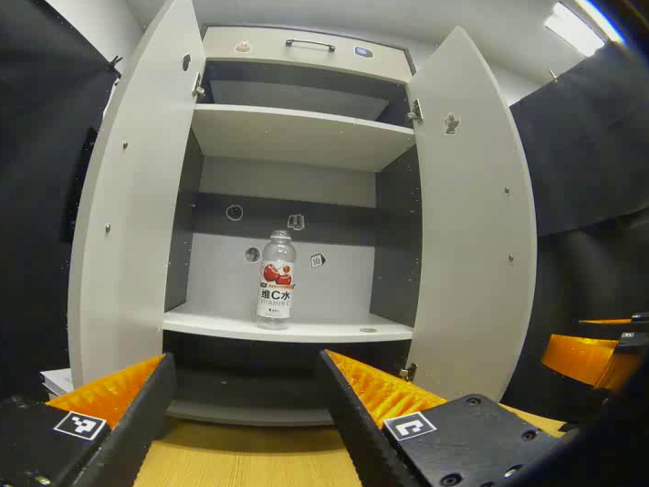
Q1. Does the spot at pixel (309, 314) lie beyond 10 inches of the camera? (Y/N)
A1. Y.

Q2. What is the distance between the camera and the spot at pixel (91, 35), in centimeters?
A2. 97.9

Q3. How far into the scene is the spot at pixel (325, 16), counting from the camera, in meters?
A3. 1.731

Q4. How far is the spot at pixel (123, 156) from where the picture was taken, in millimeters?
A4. 214

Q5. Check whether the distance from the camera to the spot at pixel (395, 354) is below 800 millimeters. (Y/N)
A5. Y.

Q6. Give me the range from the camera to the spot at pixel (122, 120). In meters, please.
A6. 0.195

